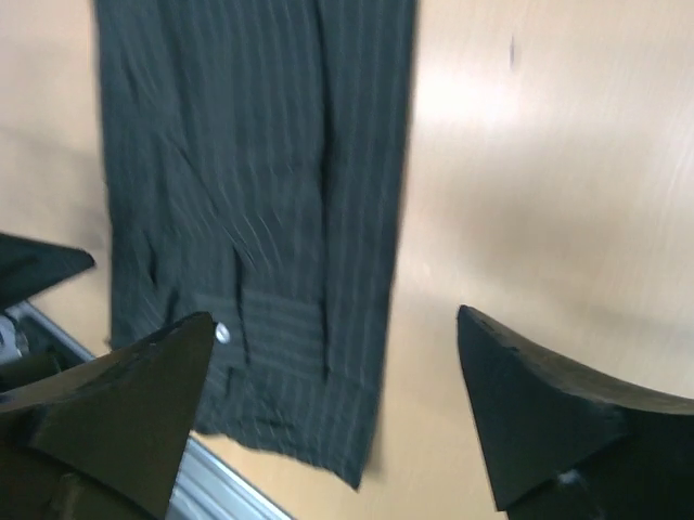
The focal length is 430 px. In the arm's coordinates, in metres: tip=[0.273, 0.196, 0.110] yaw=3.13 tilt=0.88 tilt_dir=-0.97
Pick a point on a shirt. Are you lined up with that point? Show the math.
Shirt: pixel (249, 163)
Where the gripper would land if lowered vertically: (439, 272)
Gap right in the image ≈ -0.121 m
Gap up in the image ≈ 0.060 m
Image right, in the arm's axes = (cos(yaw), sin(yaw)) = (cos(3.13), sin(3.13)) = (-1.000, 0.012)
Image up, in the arm's axes = (-sin(yaw), cos(yaw)) = (-0.012, -1.000)
Move = gap right · image right + gap up · image up = -0.121 · (-1.000, 0.012) + 0.060 · (-0.012, -1.000) = (0.120, -0.061) m
New position = tip + move = (0.273, 0.196) + (0.120, -0.061) = (0.393, 0.135) m
Distance to move = √(0.120² + (-0.061)²) = 0.135 m
Lined up (within 0.02 m)? 0.135 ≥ 0.02, so no
